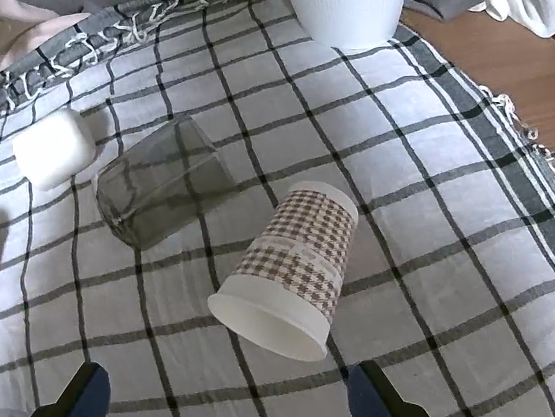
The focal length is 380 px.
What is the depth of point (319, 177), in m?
0.278
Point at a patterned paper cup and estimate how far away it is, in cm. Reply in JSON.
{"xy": [279, 299], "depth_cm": 18.1}
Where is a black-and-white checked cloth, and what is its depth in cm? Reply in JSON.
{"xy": [483, 288], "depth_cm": 21.2}
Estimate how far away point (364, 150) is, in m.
0.276
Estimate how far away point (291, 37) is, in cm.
35.1
